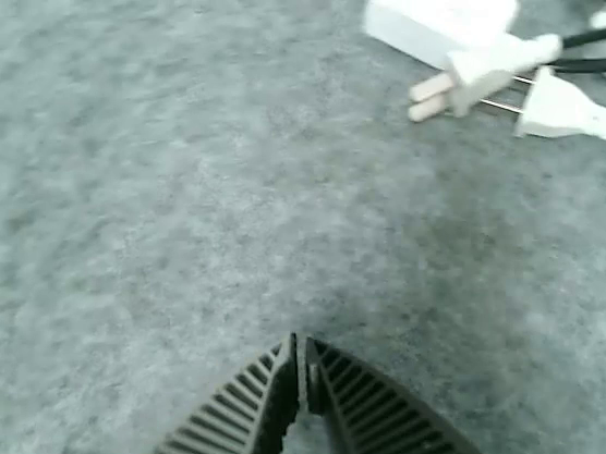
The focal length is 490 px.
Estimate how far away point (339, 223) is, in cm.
15.0
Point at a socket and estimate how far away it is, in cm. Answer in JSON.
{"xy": [436, 22], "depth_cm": 15.1}
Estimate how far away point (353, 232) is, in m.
0.150
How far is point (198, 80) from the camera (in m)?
0.159
